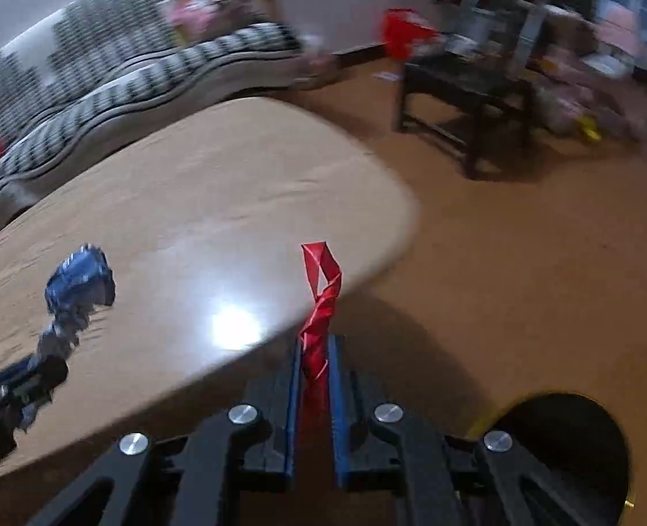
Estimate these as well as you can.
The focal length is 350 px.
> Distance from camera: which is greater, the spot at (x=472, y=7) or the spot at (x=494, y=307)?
The spot at (x=472, y=7)
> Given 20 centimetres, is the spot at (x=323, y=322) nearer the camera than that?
Yes
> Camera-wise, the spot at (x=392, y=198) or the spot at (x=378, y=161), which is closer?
The spot at (x=392, y=198)
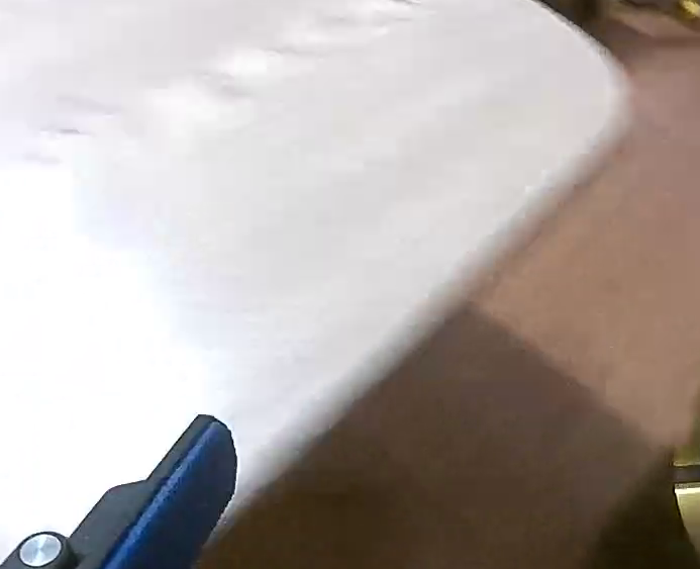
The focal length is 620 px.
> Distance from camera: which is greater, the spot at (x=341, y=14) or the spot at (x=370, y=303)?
The spot at (x=341, y=14)
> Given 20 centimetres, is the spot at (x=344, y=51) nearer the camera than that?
No
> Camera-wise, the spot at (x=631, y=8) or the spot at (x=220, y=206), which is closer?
The spot at (x=220, y=206)
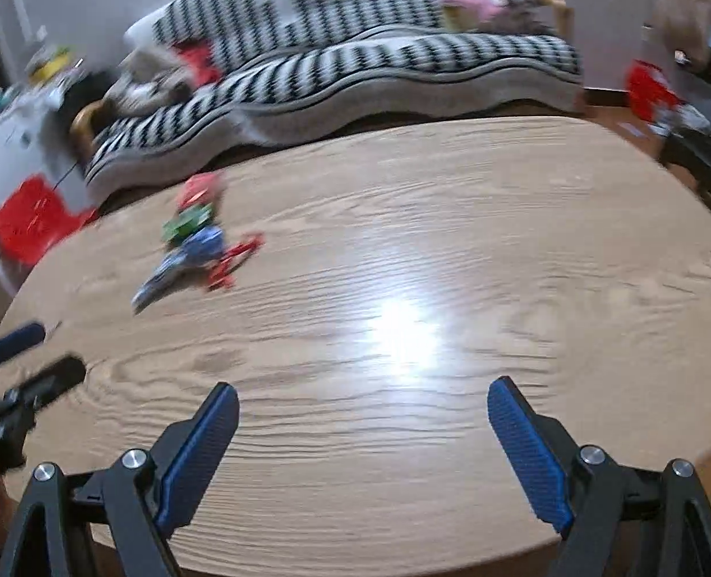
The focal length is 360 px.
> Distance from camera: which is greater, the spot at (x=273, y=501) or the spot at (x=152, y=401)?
The spot at (x=152, y=401)
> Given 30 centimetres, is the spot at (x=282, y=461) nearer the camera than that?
Yes
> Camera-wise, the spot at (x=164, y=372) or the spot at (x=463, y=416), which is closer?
The spot at (x=463, y=416)
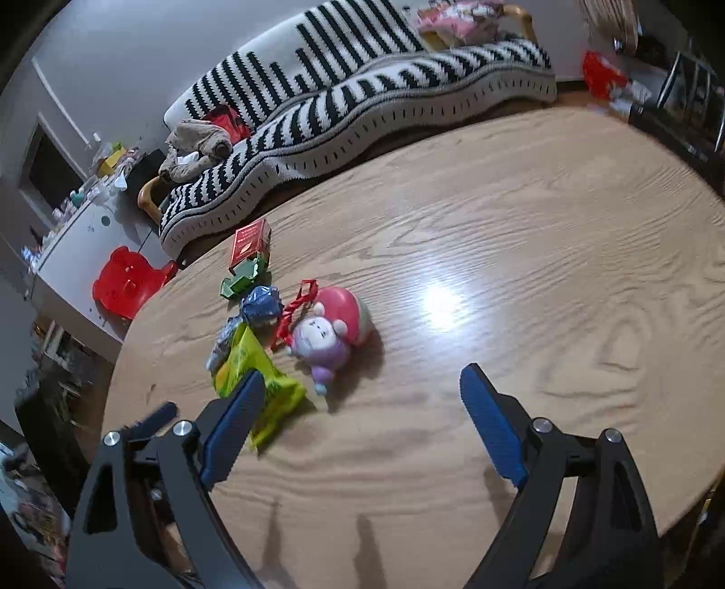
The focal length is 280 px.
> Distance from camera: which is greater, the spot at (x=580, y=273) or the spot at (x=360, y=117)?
The spot at (x=360, y=117)
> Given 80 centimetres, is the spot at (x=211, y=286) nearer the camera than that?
Yes
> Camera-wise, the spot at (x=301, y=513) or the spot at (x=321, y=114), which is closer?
The spot at (x=301, y=513)
